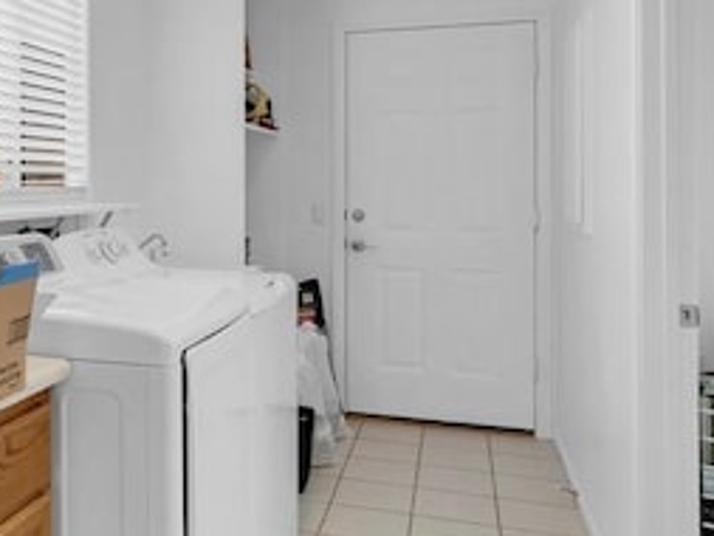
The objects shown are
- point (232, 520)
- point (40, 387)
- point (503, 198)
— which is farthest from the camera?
point (503, 198)

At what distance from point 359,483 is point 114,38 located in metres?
2.09

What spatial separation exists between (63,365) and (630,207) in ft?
5.29

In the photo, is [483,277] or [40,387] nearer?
[40,387]

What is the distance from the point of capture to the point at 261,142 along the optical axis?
14.8ft

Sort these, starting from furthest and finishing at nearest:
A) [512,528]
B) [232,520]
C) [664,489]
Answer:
1. [512,528]
2. [664,489]
3. [232,520]

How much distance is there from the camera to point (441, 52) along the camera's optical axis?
4.42m

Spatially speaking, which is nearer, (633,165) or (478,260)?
(633,165)

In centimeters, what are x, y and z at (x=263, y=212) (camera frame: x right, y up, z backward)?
(-52, 30, -451)

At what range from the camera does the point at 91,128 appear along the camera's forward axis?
2993 mm

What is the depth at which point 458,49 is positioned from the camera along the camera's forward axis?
441cm

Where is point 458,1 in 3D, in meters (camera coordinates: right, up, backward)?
(0.46, 1.33, -4.37)

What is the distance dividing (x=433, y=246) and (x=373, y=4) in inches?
50.4

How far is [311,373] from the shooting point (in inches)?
152

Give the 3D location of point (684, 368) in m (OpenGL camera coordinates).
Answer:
(0.76, -0.24, -2.34)

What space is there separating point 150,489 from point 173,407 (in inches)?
6.4

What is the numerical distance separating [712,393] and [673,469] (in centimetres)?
35

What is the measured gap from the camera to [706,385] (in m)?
2.67

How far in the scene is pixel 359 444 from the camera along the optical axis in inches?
163

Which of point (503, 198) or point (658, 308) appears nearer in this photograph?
point (658, 308)

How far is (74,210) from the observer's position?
2665mm

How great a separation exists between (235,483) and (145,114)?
2.02m

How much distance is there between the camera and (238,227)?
362cm
